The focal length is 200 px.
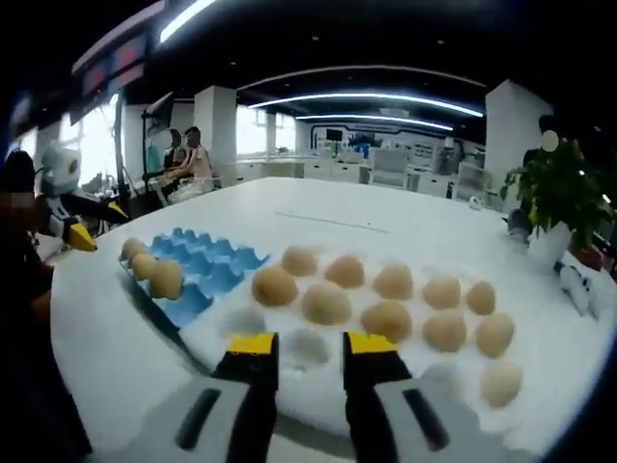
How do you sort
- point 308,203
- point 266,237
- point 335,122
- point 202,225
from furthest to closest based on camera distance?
point 335,122
point 308,203
point 202,225
point 266,237

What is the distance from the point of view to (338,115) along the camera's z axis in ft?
18.629

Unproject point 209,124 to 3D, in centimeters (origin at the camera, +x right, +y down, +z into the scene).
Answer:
(-210.2, -236.6, 334.6)

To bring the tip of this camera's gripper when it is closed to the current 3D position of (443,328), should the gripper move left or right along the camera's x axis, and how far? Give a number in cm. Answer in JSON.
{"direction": "right", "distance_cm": 9.1}

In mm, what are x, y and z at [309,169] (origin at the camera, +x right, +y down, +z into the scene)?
(-14, -971, 2718)

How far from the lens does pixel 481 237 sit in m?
0.394

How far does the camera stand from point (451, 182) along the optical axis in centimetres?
202.2

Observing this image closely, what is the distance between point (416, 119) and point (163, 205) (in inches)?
270.31

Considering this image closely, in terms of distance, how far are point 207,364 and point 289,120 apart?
7061mm

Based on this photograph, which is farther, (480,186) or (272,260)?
(480,186)

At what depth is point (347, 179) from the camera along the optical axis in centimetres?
255.0

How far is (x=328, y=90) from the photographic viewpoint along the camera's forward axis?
4017mm

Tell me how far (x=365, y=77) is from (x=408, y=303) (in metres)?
4.615

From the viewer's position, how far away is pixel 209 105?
318.1 centimetres

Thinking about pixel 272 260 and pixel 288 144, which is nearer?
pixel 272 260

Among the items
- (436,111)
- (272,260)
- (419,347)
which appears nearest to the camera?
(419,347)

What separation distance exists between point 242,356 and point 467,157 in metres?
7.399

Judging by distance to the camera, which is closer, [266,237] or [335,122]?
[266,237]

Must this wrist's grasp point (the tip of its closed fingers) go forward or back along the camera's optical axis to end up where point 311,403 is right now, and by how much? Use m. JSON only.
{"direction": "back", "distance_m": 0.037}

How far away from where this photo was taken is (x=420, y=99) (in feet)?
11.390

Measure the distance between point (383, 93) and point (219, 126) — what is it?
3.860 metres

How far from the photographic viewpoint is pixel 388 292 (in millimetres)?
177

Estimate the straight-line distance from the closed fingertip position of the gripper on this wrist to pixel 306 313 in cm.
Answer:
3.4

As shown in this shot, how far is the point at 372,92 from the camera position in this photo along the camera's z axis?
3761 millimetres

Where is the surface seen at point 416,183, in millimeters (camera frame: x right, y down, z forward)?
(1386, -720, 2328)

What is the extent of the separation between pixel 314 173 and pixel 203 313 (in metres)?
2.739

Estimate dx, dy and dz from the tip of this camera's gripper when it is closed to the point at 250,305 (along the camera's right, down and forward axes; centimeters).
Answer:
(-6.5, 0.3, 3.8)
